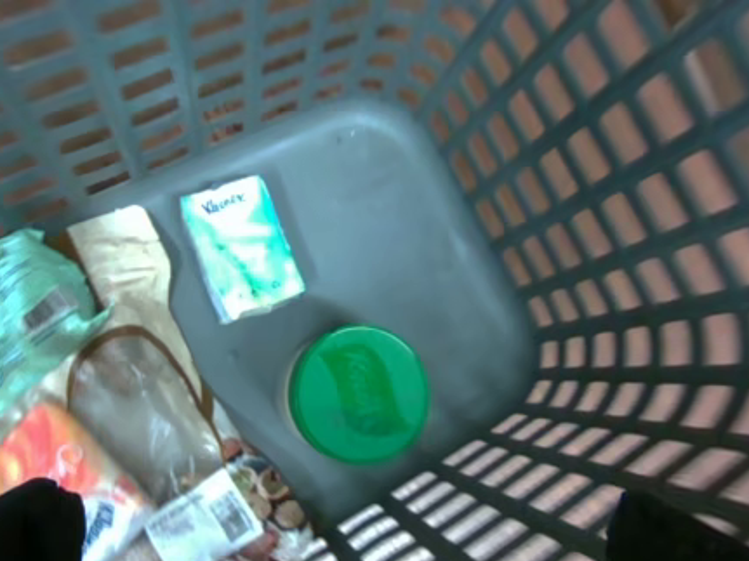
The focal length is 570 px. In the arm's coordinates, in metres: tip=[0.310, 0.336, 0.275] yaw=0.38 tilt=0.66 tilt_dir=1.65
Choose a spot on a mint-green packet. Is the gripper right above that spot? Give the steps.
Mint-green packet: at (245, 259)
Going straight down, the gripper lands at: (244, 440)
Gap right in the picture ≈ -0.004 m
Gap up in the picture ≈ 0.101 m
Picture right, in the arm's axes = (cos(yaw), sin(yaw)) = (cos(0.38), sin(0.38)) = (0.929, 0.371)
Picture up, in the arm's axes = (-sin(yaw), cos(yaw)) = (-0.371, 0.929)
Move = gap right × picture right + gap up × picture up = -0.004 × (0.929, 0.371) + 0.101 × (-0.371, 0.929) = (-0.041, 0.092) m
Goal = tip + move = (0.310, 0.336) + (-0.041, 0.092) = (0.269, 0.428) m
Length of the move = √((-0.041)² + 0.092²) = 0.101 m
Lined up (within 0.02 m)? 0.101 ≥ 0.02, so no
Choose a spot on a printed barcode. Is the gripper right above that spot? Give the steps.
Printed barcode: at (56, 304)
Going straight down, the gripper lands at: (244, 440)
Gap right in the picture ≈ -0.096 m
Gap up in the picture ≈ 0.066 m
Picture right, in the arm's axes = (cos(yaw), sin(yaw)) = (cos(0.38), sin(0.38)) = (0.929, 0.371)
Picture up, in the arm's axes = (-sin(yaw), cos(yaw)) = (-0.371, 0.929)
Move = gap right × picture right + gap up × picture up = -0.096 × (0.929, 0.371) + 0.066 × (-0.371, 0.929) = (-0.114, 0.026) m
Goal = tip + move = (0.310, 0.336) + (-0.114, 0.026) = (0.196, 0.362) m
Length of the move = √((-0.114)² + 0.026²) = 0.117 m
Lined up (within 0.02 m)? 0.117 ≥ 0.02, so no
